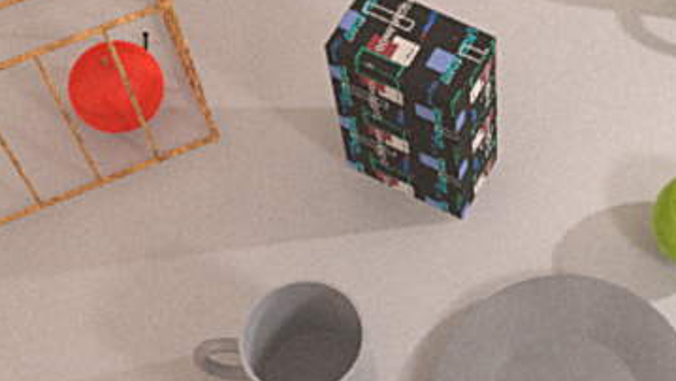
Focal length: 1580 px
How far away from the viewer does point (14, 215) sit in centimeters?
About 120.6 cm from the camera.
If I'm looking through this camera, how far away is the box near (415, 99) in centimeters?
Approximately 103.9 cm.
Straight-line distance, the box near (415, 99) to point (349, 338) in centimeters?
Approximately 19.8 cm.
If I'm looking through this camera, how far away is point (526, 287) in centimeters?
112.9 cm or so.
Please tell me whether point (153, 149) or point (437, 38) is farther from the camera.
The farther one is point (153, 149).
